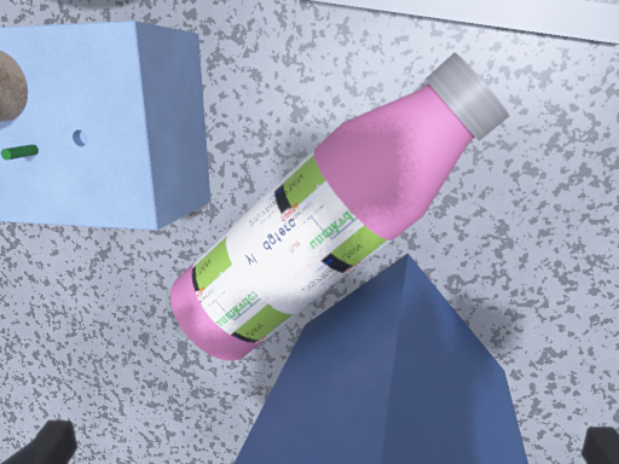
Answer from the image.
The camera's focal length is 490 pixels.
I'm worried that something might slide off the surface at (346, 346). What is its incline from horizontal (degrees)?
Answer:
~90 deg
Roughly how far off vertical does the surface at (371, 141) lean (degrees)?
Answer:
~54 deg
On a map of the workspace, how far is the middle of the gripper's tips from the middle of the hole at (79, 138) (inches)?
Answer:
~4.8 in
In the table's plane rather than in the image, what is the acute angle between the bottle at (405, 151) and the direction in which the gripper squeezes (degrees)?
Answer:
~43 deg
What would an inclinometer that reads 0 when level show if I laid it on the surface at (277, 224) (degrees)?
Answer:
~30 deg
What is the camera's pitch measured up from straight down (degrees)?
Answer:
~21 deg
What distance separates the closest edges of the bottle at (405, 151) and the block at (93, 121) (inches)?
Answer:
~0.7 in
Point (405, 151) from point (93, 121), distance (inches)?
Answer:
~4.5 in
